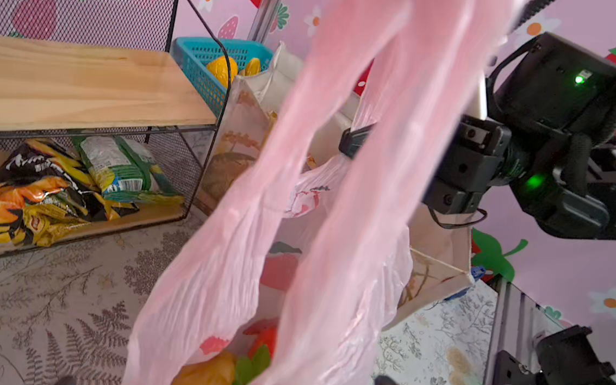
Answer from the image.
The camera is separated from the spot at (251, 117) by 0.42 m.
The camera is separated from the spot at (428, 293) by 0.42 m.
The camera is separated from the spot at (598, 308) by 0.81 m.
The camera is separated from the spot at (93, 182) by 0.41 m.
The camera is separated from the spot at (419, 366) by 0.57 m.
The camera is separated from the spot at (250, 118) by 0.42 m.
